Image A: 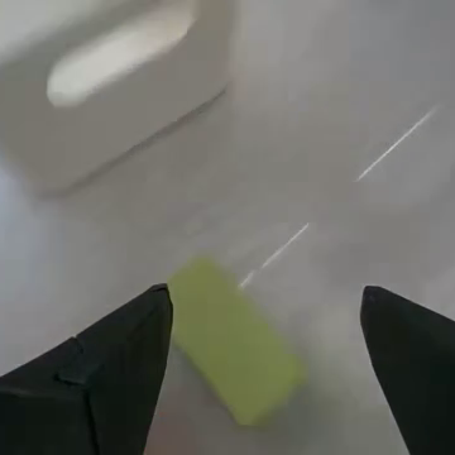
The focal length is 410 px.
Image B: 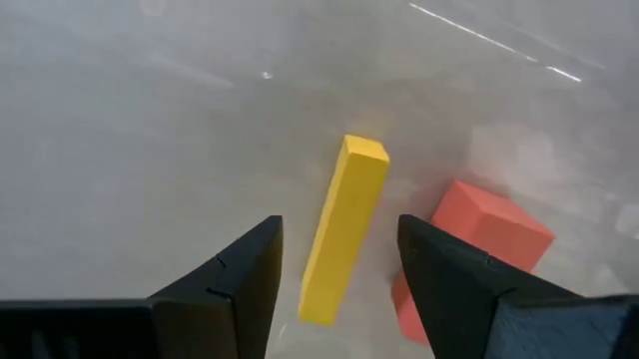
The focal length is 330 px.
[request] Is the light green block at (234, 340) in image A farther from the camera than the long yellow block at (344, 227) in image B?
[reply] yes
